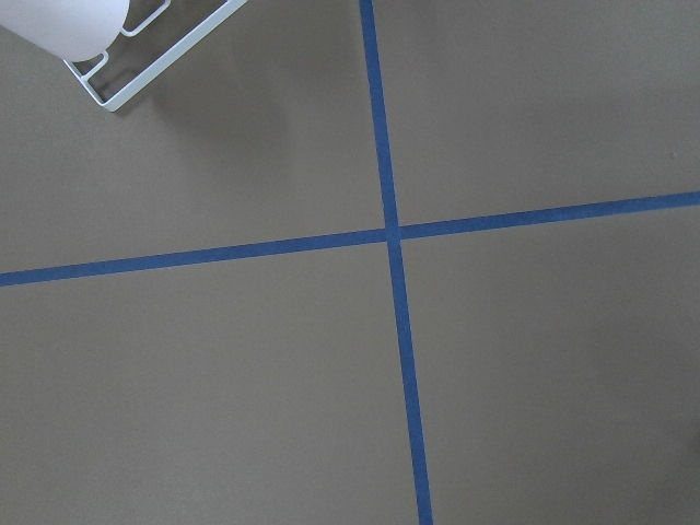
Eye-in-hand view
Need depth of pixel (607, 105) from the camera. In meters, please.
About 0.367 meters
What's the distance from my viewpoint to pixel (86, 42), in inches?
About 11.8 inches
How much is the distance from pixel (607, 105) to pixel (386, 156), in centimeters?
About 16.3 centimeters
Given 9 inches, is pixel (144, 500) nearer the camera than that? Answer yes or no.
No
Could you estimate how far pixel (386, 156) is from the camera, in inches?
About 14.8 inches
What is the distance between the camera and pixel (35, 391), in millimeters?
About 394 millimeters
